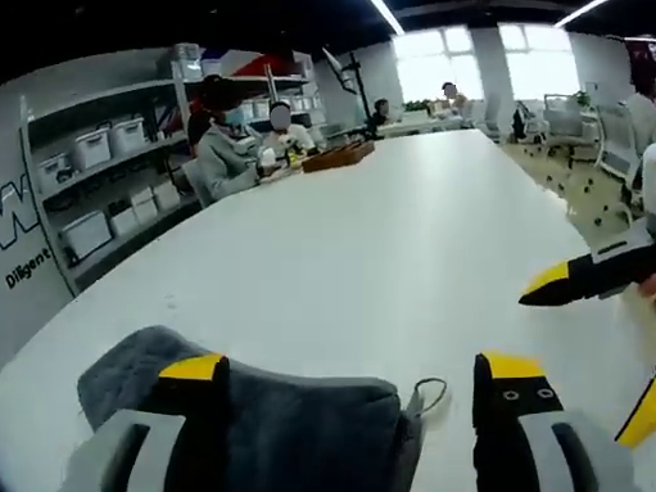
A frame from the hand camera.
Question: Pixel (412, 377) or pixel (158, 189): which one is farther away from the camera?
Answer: Pixel (158, 189)

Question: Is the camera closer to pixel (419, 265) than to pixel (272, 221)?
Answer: Yes

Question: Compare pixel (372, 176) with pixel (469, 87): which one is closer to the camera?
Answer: Pixel (372, 176)

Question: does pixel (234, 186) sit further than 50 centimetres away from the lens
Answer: Yes

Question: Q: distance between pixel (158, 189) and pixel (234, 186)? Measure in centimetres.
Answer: About 145.7 centimetres

